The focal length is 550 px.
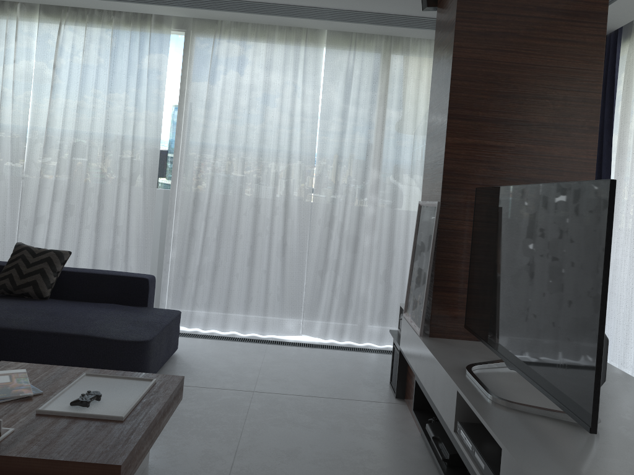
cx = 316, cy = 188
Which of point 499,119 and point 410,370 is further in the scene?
point 410,370

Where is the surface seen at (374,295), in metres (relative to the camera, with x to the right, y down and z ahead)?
(0.47, 0.88, 4.54)

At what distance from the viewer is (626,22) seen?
12.3ft

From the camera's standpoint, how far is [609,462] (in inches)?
59.9

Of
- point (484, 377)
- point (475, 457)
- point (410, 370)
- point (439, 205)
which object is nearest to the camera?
point (475, 457)

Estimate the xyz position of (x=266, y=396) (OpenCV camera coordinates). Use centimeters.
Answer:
(-29, 120, 317)

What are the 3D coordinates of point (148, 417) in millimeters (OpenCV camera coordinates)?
(-596, 811, 1940)

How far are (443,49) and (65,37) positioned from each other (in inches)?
126

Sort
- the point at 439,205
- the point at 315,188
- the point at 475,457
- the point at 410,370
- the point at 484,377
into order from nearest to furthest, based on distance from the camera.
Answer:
the point at 475,457 → the point at 484,377 → the point at 439,205 → the point at 410,370 → the point at 315,188

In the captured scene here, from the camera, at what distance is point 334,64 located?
453 centimetres

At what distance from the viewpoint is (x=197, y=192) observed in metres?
4.45

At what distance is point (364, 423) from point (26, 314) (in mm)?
2078

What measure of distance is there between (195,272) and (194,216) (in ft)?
1.54

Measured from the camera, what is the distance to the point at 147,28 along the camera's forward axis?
179 inches

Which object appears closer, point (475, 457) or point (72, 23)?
point (475, 457)

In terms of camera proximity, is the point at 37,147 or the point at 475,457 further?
the point at 37,147

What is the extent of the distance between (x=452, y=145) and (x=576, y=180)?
67cm

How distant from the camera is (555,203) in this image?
184 cm

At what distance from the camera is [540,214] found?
1.95m

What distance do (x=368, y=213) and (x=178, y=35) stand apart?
2.22m

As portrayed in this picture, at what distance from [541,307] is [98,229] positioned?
3.67 m

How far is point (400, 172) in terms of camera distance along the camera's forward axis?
4.54 meters

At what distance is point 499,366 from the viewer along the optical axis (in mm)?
2373
